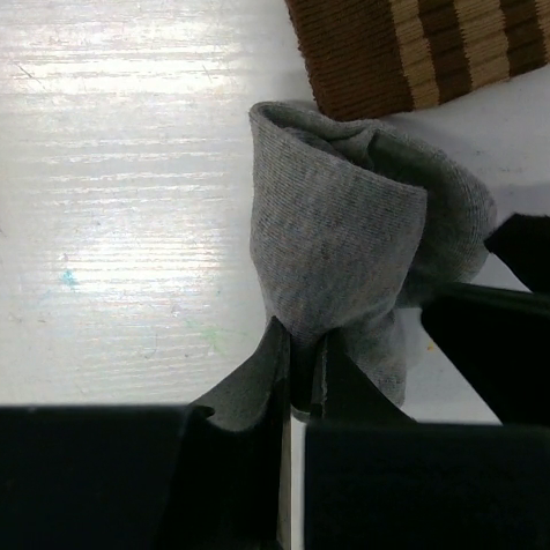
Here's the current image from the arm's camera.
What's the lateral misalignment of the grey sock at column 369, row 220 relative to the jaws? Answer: 1.6 cm to the right
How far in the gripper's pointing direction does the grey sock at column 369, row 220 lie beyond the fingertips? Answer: 0.7 cm
